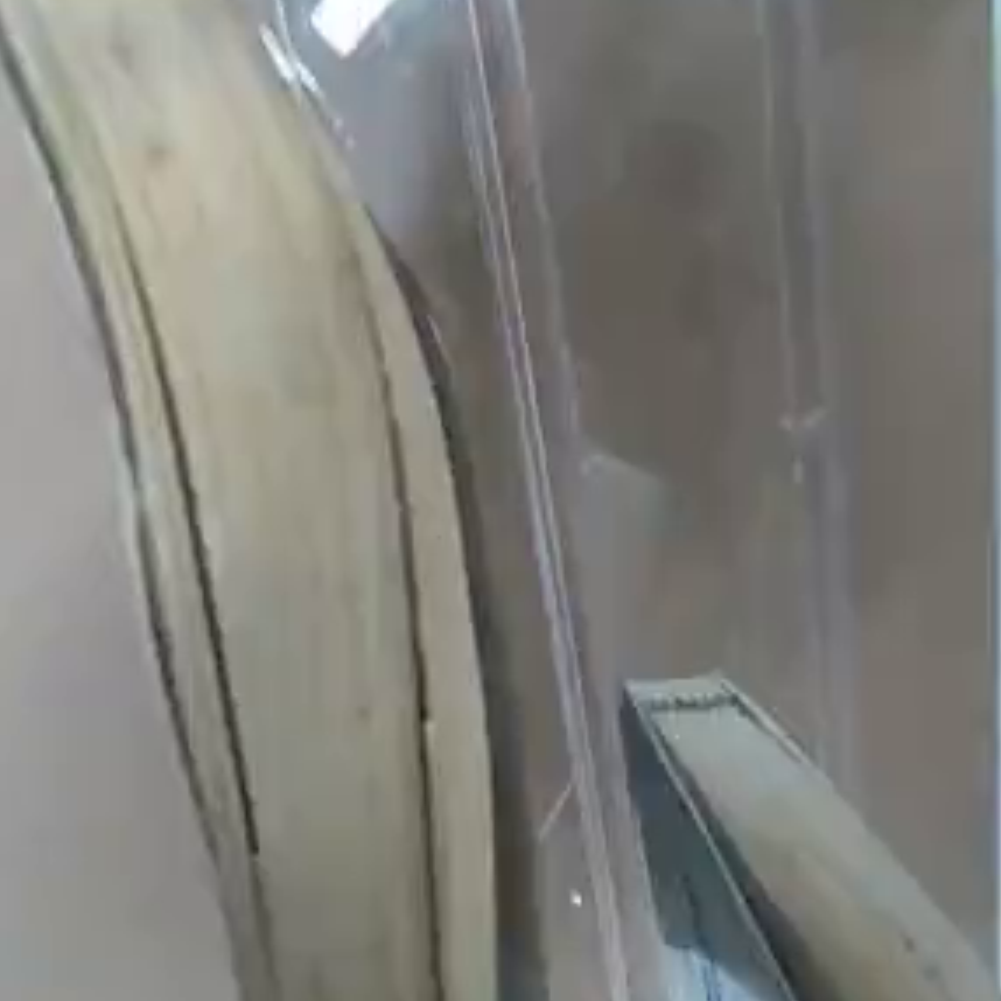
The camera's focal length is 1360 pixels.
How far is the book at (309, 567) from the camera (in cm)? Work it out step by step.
Real size ≈ 2.1 cm
Endpoints: (145, 608), (461, 531)
Apparent size = √((461 - 145)² + (608 - 531)²) = 325 px
Depth = focal length × real size / apparent size = 1360 × 2.1 / 325 = 8.8 cm
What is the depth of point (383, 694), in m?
0.09
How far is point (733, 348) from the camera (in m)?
0.31
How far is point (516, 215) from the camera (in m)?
0.30
